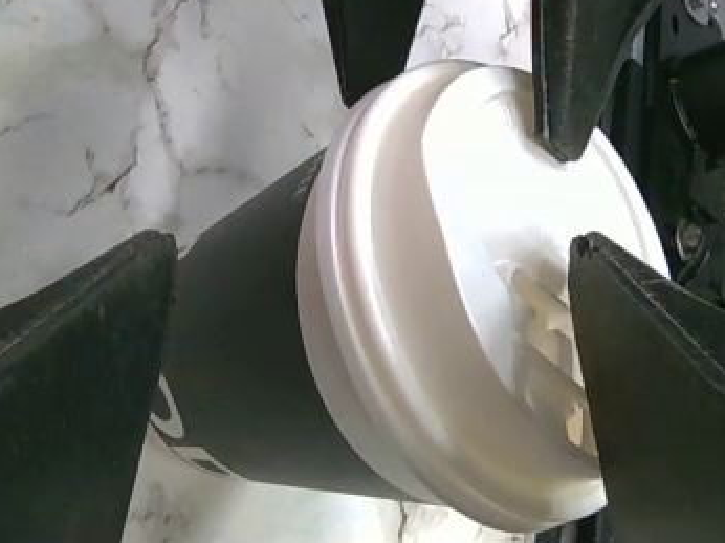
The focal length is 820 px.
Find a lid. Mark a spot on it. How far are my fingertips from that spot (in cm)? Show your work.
Where the fingertips would meet: at (368, 256), depth ≈ 14.9 cm
Lid: at (447, 214), depth ≈ 13.2 cm
Ahead = object depth − fingertip depth = 13.2 − 14.9 = -1.7 cm
Right of the fingertips ≈ 1.3 cm
Down from the fingertips ≈ -0.9 cm
Total distance = √(ahead² + right² + down²) = √((-1.7)² + 1.3² + (-0.9)²) = 2.3 cm
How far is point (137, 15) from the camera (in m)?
0.25
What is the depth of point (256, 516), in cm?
22.4
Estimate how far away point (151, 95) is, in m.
0.24
